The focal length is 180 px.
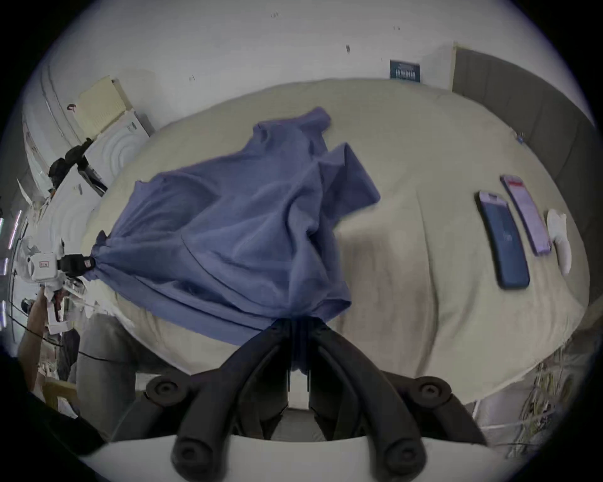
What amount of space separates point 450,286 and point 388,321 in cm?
7.5

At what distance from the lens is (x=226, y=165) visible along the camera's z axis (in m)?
0.29

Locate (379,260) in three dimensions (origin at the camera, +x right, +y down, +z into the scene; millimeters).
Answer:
(77, 19, 164)

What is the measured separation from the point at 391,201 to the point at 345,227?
68 mm

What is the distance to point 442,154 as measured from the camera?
0.22 meters

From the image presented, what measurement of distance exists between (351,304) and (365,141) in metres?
0.27

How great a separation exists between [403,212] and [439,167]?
0.13 m

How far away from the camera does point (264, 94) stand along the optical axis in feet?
2.13

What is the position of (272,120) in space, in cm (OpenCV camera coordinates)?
(-7.4, -30.4, 37.7)

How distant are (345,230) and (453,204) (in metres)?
0.16

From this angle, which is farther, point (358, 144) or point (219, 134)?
point (219, 134)

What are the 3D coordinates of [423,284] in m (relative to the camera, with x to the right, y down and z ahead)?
(0.116, 0.042, 0.142)

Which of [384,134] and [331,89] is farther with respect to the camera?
[331,89]

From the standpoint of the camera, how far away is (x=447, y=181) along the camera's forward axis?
0.634 feet

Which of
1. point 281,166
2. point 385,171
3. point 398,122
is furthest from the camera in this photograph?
point 398,122

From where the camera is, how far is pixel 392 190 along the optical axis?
202 mm

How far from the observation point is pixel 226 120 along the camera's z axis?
0.49 meters

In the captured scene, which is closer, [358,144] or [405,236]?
[405,236]

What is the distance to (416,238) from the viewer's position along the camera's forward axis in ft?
0.55

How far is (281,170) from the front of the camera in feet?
0.81

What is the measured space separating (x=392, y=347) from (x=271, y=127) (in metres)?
0.39

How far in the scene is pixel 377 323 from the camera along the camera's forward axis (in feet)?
0.45

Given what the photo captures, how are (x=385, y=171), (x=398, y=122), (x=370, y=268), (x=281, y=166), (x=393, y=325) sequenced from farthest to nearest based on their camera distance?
(x=398, y=122) → (x=281, y=166) → (x=385, y=171) → (x=370, y=268) → (x=393, y=325)
